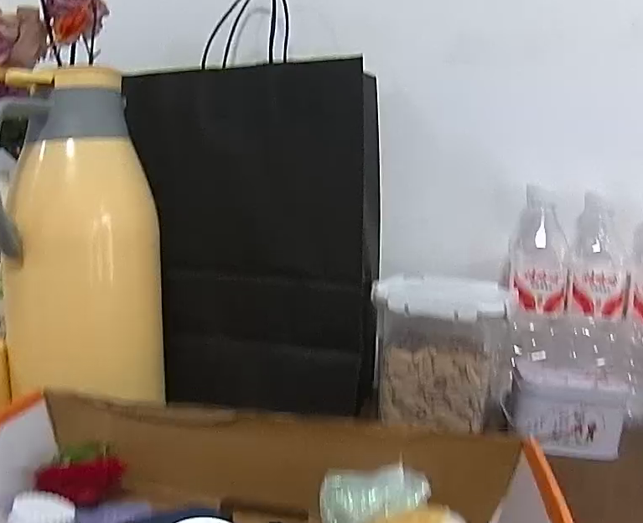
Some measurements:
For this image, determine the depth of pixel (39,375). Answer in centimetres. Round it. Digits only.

47

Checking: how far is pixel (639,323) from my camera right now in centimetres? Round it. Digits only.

57

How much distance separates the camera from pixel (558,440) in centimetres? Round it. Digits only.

51

